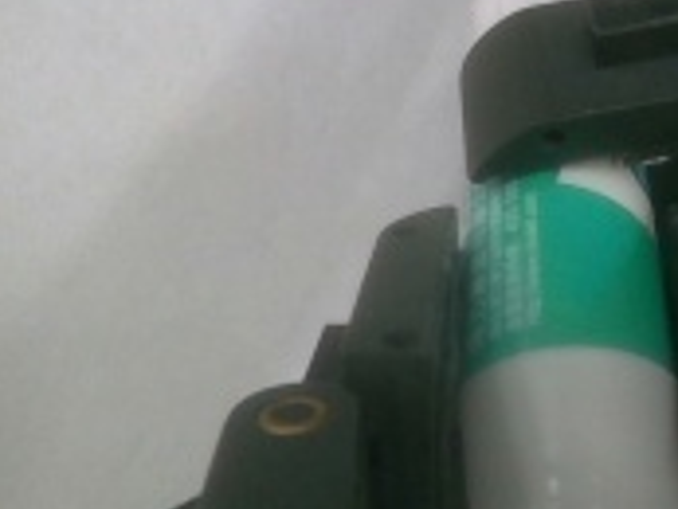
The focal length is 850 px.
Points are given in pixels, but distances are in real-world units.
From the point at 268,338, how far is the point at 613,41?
0.326ft

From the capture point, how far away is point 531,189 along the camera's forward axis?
9.1 cm

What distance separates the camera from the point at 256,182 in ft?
0.58

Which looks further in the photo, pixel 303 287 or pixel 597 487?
pixel 303 287

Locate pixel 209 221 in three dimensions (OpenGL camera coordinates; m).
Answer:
(-0.024, 0.007, -0.172)

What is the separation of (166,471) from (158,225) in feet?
0.15

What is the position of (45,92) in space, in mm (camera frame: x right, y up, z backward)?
(-55, 32, -174)

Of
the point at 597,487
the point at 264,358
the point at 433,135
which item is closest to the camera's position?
the point at 597,487

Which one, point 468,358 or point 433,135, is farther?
point 433,135

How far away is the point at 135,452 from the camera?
6.16 inches

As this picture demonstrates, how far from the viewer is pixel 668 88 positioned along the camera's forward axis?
0.08 metres

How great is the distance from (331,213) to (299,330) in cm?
2.5

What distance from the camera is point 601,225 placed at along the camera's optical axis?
0.09m

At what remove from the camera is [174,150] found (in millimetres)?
175

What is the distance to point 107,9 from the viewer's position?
0.597 feet

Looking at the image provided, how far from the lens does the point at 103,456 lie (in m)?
0.16

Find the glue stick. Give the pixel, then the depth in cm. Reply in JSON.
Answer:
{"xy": [566, 405], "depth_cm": 7.3}
